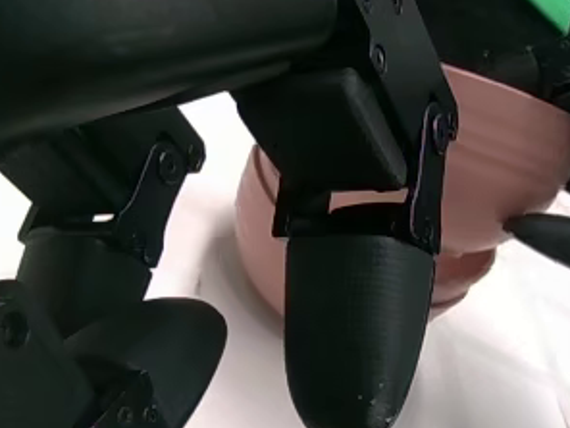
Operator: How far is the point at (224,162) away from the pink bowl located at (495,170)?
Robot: 7.1 in.
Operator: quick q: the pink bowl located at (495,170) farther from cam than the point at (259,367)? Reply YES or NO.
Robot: NO.
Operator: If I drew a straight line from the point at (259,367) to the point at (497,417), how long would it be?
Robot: 5.6 in.
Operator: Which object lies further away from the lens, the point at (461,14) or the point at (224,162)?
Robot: The point at (461,14).
